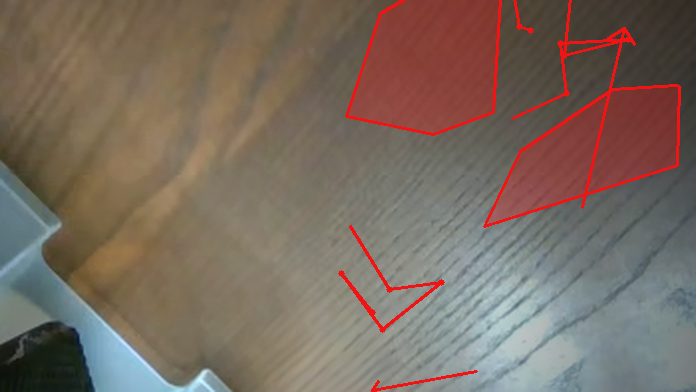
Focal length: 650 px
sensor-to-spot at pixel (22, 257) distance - 327 millimetres
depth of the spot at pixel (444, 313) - 302 millimetres
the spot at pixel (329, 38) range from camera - 267 millimetres
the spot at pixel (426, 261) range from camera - 294 millimetres
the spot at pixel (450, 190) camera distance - 279 millimetres
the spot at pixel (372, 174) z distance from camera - 285 millimetres
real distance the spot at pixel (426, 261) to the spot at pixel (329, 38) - 108 millimetres
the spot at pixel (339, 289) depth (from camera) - 310 millimetres
